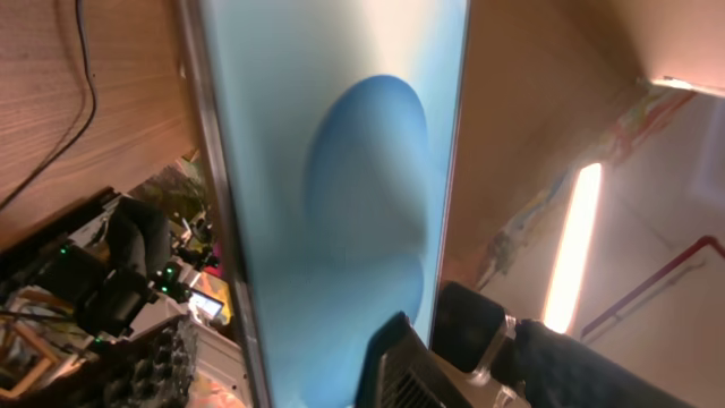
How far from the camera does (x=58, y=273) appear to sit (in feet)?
1.524

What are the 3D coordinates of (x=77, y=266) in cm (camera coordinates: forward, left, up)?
(47.2, 37.2, -8.0)

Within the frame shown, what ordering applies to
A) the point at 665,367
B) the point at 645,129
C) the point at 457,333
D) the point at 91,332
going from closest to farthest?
the point at 457,333 < the point at 91,332 < the point at 665,367 < the point at 645,129

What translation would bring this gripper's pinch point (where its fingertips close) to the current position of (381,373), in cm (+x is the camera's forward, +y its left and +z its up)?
(1.2, -0.6, -1.6)

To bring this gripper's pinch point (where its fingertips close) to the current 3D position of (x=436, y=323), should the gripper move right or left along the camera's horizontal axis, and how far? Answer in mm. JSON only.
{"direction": "right", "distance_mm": 42}

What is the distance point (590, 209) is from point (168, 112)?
2.180m

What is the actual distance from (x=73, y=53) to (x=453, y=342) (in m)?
0.365

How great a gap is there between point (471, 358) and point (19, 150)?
40.4 cm

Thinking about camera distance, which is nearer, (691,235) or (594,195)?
(594,195)

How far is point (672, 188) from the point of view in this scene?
8.638 ft

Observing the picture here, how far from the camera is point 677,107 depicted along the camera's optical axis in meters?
2.696

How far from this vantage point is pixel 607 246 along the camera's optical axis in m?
2.662

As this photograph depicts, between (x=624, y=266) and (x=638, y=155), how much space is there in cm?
82.2

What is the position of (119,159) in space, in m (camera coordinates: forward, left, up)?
(0.534, 0.357, 0.067)

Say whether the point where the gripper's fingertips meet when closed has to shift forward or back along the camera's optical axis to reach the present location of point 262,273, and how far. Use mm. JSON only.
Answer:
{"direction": "back", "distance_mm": 28}

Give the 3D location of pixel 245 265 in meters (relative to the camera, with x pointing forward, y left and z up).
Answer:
(0.065, 0.021, -0.011)

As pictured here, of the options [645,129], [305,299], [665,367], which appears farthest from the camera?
[645,129]

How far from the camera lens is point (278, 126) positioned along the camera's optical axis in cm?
6.0

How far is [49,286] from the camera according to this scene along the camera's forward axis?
462 millimetres

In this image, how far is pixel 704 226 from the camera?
259.6 cm

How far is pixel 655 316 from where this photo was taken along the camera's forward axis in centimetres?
257.2

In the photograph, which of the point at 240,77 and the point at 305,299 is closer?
the point at 240,77

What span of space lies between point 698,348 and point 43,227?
351.5cm

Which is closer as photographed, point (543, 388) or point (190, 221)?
point (543, 388)

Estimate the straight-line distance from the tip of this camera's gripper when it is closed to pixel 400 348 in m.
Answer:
0.021

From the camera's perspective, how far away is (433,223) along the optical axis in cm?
10.9

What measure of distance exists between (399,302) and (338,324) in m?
0.027
